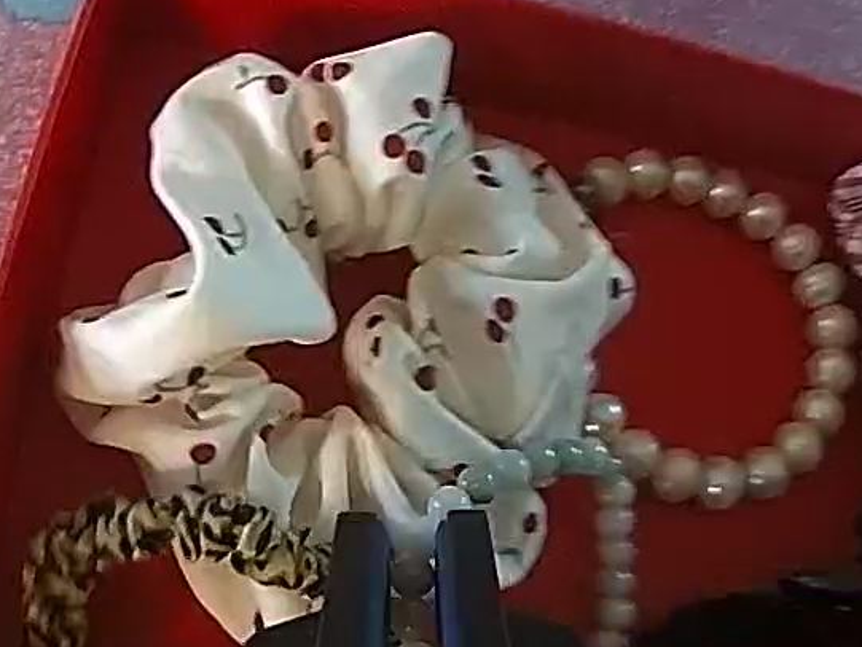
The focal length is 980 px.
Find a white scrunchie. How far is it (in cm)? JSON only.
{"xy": [282, 176], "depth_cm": 14.3}
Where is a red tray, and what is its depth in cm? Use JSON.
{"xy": [558, 82], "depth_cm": 17.4}
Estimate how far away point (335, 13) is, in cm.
16.4
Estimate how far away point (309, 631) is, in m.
0.098
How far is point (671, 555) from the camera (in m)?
0.164
